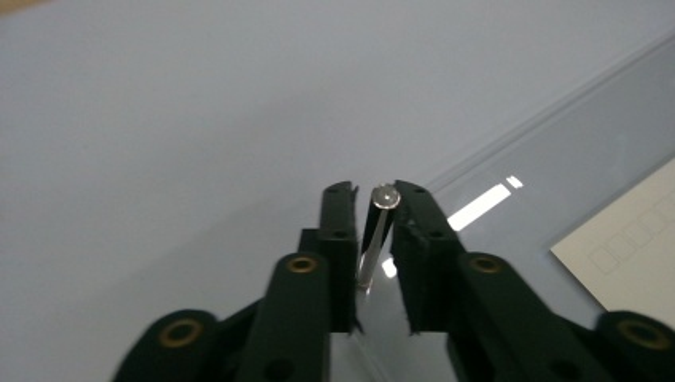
For the surface at column 343, row 355 versus the surface at column 222, row 72, the deeper object is the surface at column 222, row 72.
The distance from the camera to the surface at column 468, row 228 is 142 mm.
By my estimate, the surface at column 386, row 48 is 196 mm from the camera.
The camera is separated from the surface at column 46, row 233 by 141 mm.
